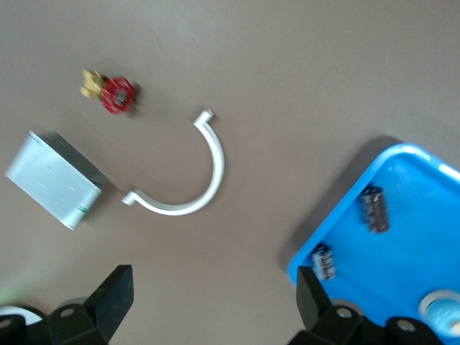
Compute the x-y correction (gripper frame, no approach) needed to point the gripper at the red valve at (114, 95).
To line the gripper up with the red valve at (114, 95) in its own frame, it should move 15.0cm to the left and 15.2cm up.
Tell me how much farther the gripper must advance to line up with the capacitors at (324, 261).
Projected onto the approach axis, the distance from the fingertips to the capacitors at (324, 261) comes to 24.2cm.
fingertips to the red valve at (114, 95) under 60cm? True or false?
true
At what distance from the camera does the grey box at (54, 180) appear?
Along the camera's viewing axis, the grey box at (54, 180) is 42.9cm out.
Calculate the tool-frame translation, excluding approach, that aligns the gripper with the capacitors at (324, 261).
The sideways and vertical offset from the gripper's axis to the capacitors at (324, 261) is 14.7cm to the right and 8.6cm down.
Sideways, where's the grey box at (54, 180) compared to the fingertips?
The off-center distance of the grey box at (54, 180) from the gripper centerline is 26.7cm to the left.
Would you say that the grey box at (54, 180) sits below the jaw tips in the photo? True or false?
False.
